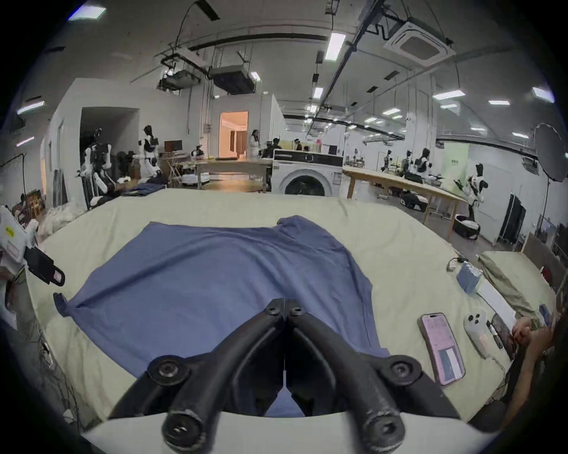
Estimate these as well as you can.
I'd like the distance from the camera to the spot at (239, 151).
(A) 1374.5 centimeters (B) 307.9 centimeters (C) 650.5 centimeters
C
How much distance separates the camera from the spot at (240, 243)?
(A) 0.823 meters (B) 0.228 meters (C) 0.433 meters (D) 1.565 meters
C
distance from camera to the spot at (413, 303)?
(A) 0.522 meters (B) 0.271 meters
B
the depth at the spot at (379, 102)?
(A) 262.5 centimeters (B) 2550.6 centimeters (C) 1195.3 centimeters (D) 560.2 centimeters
D
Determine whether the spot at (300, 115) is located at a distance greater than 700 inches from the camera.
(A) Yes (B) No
B
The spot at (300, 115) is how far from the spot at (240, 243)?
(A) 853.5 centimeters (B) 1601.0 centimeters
A
